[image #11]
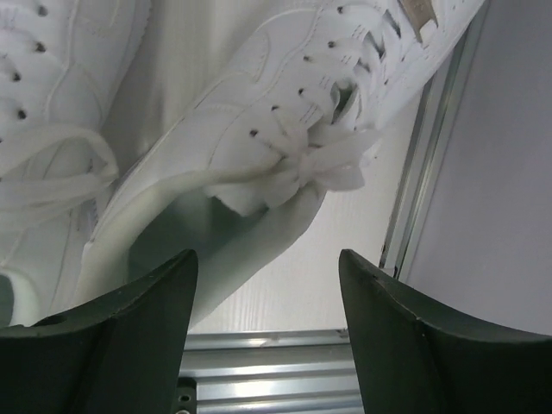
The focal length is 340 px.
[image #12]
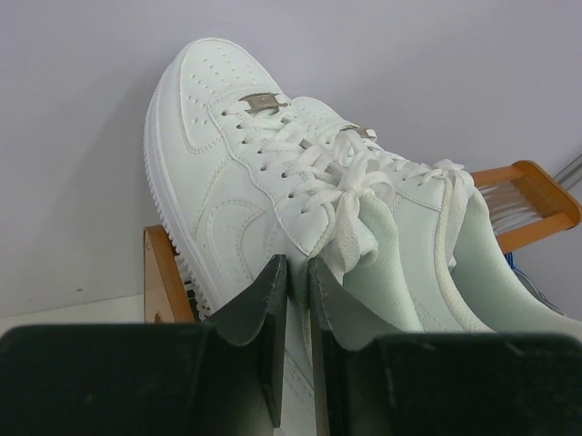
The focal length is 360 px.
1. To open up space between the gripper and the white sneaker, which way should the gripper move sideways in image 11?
right
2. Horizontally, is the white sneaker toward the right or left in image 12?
right
